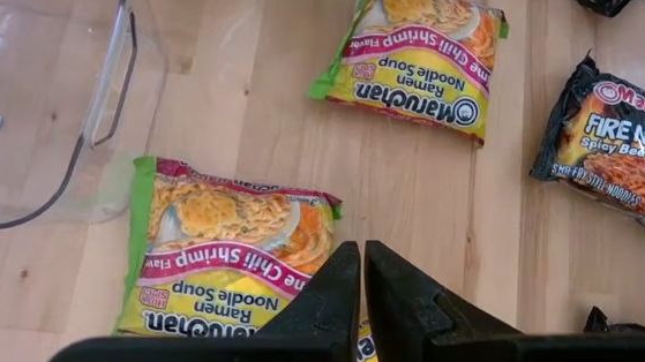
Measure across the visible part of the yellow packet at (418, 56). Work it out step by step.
True size ≈ 11.4 cm
Edge pixels: (346, 36), (490, 76)
Size in the image = √((490 − 346)² + (76 − 36)²) = 149 px
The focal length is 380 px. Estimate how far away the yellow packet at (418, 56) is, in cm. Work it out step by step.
Distance from the camera = focal length × true size ÷ size in the image = 380 × 11.4 ÷ 149 = 29.1 cm
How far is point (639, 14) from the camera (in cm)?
35.9
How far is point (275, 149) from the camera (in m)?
0.284
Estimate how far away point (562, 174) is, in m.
0.290
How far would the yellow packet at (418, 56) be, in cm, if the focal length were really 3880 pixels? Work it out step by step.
Distance from the camera = focal length × true size ÷ size in the image = 3880 × 11.4 ÷ 149 = 296.9 cm
